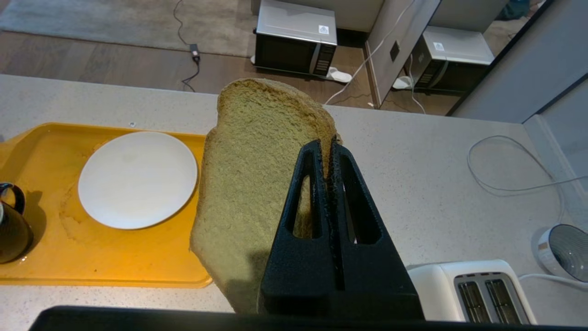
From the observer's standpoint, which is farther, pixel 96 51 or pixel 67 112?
pixel 96 51

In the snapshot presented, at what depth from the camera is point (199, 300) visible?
476 mm

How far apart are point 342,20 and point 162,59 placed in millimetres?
1212

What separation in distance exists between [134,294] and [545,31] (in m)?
1.202

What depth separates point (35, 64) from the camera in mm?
1630

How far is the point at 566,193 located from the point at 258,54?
5.302 feet

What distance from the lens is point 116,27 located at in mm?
1874

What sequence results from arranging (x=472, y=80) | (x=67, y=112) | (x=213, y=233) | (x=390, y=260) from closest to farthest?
(x=390, y=260) < (x=213, y=233) < (x=67, y=112) < (x=472, y=80)

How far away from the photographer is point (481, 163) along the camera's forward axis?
29.00 inches

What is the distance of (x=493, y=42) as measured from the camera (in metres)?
2.632

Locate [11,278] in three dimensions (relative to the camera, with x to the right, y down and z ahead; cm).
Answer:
(-43.6, 17.1, 44.5)

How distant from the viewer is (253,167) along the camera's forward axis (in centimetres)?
15.2

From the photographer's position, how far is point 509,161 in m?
0.757

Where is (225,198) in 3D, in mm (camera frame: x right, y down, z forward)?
(-41, 19, 169)

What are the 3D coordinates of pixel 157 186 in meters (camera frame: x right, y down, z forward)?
(-0.260, 0.038, 0.548)

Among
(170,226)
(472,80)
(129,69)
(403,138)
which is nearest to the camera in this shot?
(170,226)

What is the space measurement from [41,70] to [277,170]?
2.106m

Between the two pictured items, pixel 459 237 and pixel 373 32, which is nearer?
pixel 459 237

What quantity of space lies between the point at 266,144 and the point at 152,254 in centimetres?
45.1

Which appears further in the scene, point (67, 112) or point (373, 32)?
point (373, 32)

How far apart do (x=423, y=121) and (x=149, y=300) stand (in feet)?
2.366

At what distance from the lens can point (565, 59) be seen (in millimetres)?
773

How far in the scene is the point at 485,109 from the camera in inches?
41.31
